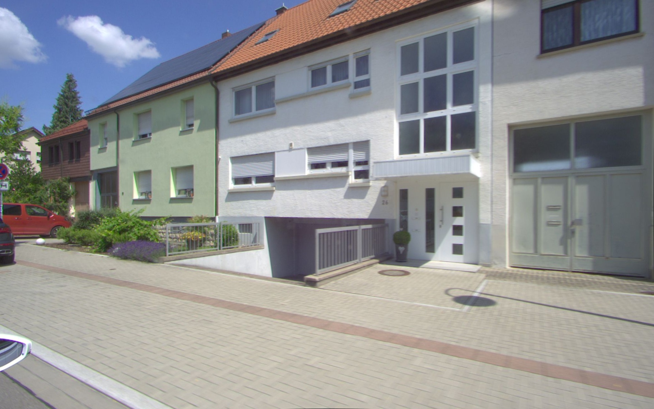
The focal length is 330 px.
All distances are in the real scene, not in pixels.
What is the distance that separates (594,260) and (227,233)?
10.5 m

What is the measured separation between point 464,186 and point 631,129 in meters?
4.45

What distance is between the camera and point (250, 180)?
602 inches

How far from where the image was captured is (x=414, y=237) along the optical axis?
967cm

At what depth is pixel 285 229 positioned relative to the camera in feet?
45.0

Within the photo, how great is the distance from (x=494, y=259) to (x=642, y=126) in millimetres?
4291

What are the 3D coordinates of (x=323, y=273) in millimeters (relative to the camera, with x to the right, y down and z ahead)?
(-165, 2414, 13497)

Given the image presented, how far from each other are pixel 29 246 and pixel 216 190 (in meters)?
7.67

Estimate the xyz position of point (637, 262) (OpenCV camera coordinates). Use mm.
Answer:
(6641, 1065, 7151)

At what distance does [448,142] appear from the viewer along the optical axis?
9.04 meters

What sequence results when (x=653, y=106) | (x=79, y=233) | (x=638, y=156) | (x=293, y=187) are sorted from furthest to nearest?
(x=79, y=233) > (x=293, y=187) > (x=638, y=156) > (x=653, y=106)

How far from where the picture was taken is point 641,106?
6.94m

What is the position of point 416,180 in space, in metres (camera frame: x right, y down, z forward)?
(2.55, -0.82, 9.55)

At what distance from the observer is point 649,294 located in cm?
606

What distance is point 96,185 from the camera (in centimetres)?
2012

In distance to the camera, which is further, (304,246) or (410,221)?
(304,246)

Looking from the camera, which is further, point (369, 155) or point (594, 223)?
point (369, 155)

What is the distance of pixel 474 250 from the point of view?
8.78m

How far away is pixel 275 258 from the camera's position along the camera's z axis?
517 inches

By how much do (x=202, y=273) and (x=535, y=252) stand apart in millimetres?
8057

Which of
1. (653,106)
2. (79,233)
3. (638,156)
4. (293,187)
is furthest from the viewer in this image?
(79,233)

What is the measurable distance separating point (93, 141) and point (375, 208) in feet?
61.7
